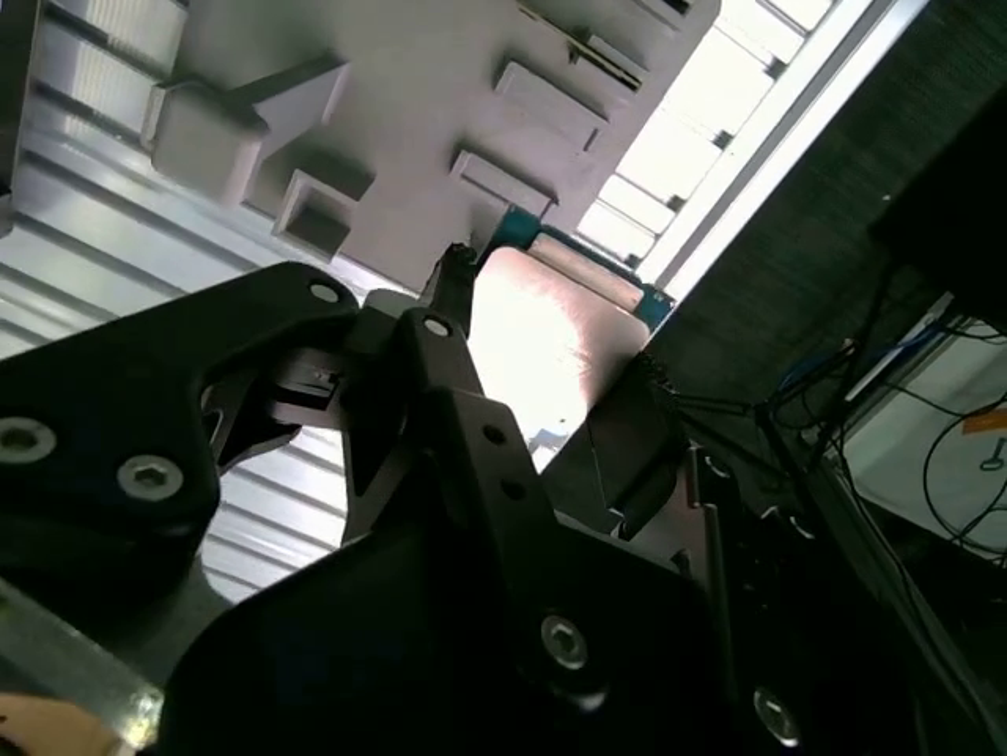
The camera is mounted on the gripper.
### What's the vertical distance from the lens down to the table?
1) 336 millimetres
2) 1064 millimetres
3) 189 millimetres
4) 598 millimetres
1)

